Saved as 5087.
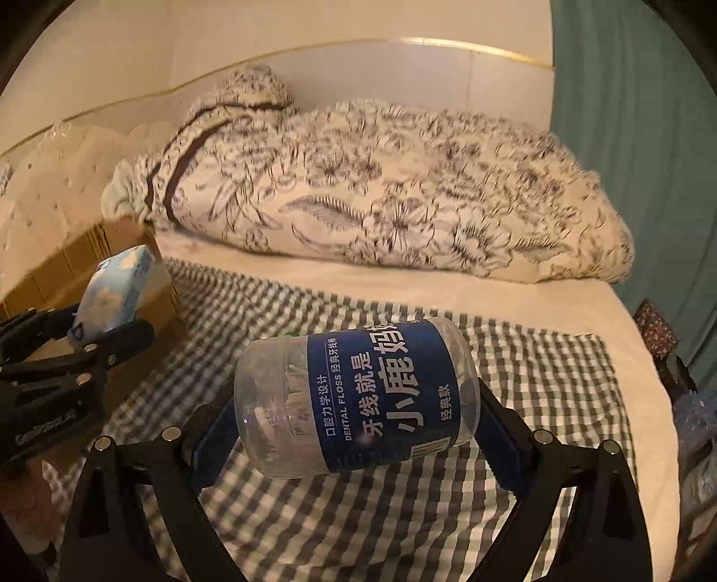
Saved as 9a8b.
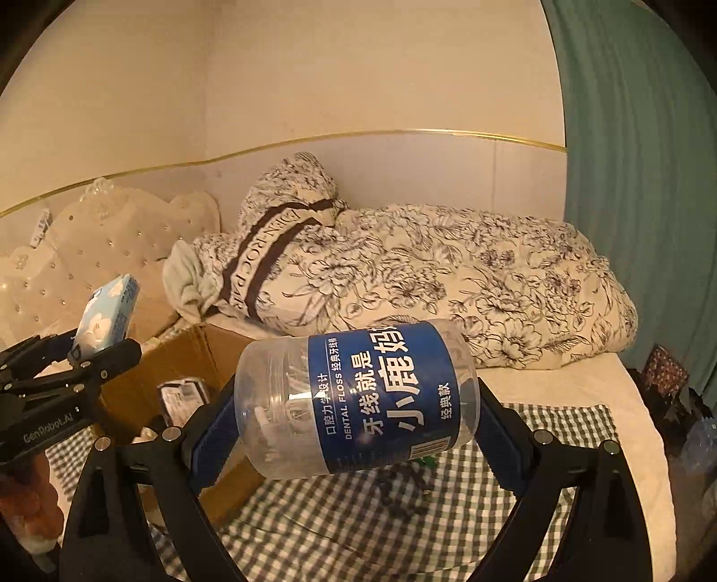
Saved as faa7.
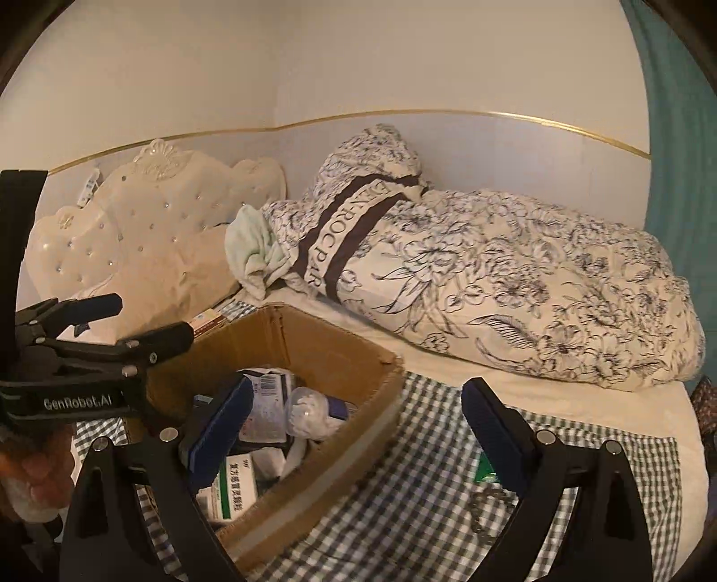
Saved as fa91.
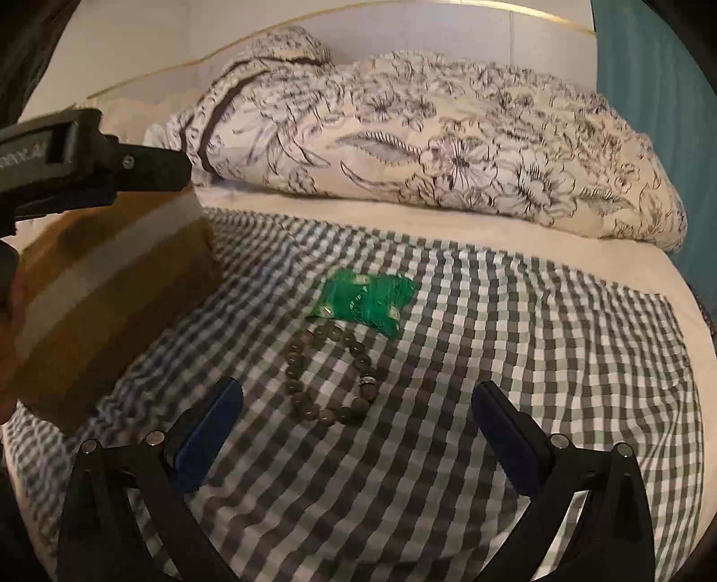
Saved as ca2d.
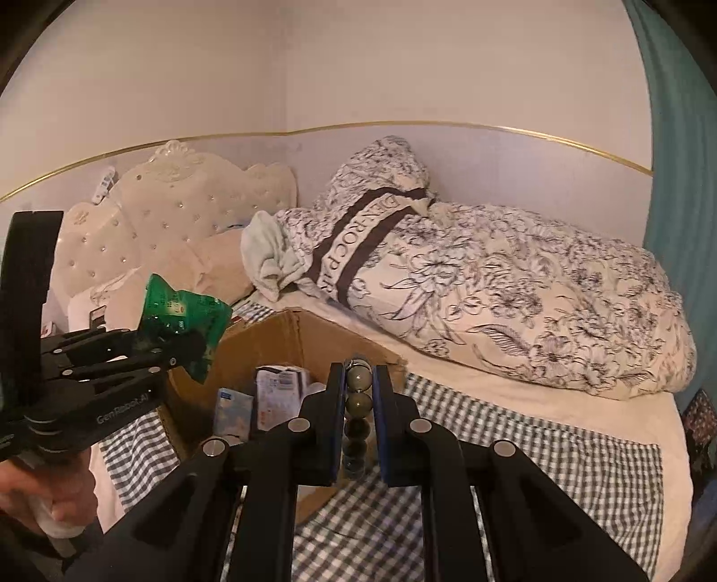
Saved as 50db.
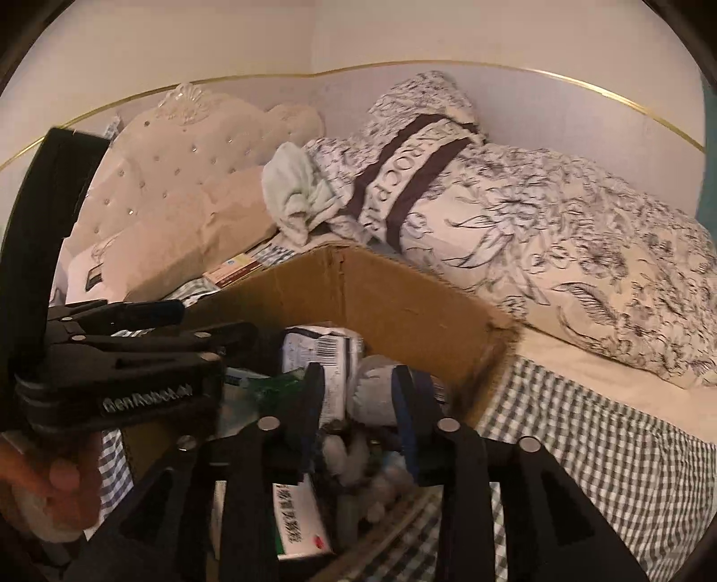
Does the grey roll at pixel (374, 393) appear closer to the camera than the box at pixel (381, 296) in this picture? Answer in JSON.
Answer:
{"result": true}
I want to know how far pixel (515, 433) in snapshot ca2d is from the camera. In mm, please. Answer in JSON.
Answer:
{"result_mm": 372}
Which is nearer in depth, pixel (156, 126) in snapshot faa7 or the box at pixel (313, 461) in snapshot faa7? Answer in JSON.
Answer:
{"result": "box at pixel (313, 461) in snapshot faa7"}
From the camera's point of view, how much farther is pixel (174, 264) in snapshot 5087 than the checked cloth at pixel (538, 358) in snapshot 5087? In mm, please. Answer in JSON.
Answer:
{"result_mm": 184}
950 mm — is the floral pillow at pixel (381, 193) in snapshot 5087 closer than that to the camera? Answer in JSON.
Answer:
{"result": true}
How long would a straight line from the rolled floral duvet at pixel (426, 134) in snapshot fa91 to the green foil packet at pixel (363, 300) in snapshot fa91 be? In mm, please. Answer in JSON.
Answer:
{"result_mm": 264}
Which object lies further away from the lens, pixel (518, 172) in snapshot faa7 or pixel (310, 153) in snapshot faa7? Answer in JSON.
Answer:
{"result": "pixel (310, 153) in snapshot faa7"}
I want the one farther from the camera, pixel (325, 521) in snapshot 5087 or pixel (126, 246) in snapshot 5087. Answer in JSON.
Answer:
{"result": "pixel (126, 246) in snapshot 5087"}
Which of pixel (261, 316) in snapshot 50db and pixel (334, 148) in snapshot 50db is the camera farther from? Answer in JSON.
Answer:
{"result": "pixel (334, 148) in snapshot 50db"}
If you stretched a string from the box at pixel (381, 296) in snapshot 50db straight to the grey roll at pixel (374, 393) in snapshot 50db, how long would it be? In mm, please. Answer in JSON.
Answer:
{"result_mm": 108}
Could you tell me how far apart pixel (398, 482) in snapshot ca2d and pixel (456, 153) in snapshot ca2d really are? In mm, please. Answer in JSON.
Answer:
{"result_mm": 1289}
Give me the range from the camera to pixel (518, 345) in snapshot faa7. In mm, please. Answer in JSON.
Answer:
{"result_mm": 416}
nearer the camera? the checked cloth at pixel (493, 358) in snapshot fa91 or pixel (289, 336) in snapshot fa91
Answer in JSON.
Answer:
{"result": "checked cloth at pixel (493, 358) in snapshot fa91"}
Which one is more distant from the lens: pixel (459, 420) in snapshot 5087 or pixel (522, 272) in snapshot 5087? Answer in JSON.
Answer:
{"result": "pixel (522, 272) in snapshot 5087"}
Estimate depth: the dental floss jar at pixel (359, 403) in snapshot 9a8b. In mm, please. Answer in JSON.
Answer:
{"result_mm": 86}
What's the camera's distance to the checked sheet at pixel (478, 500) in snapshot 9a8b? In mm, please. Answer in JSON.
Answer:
{"result_mm": 270}
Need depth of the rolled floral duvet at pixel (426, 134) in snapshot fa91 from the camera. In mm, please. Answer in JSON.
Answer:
{"result_mm": 323}
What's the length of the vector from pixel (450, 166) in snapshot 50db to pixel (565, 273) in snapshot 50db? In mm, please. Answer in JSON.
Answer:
{"result_mm": 261}
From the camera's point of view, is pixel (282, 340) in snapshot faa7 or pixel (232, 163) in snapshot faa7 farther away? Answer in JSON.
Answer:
{"result": "pixel (232, 163) in snapshot faa7"}
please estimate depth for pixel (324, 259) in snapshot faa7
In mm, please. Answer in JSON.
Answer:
{"result_mm": 566}
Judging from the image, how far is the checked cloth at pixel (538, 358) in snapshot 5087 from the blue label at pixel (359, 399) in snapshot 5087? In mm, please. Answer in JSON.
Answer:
{"result_mm": 274}
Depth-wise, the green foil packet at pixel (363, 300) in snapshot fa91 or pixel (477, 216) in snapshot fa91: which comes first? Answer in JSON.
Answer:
{"result": "green foil packet at pixel (363, 300) in snapshot fa91"}
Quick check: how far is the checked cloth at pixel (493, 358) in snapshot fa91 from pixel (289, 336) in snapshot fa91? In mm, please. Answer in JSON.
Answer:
{"result_mm": 163}
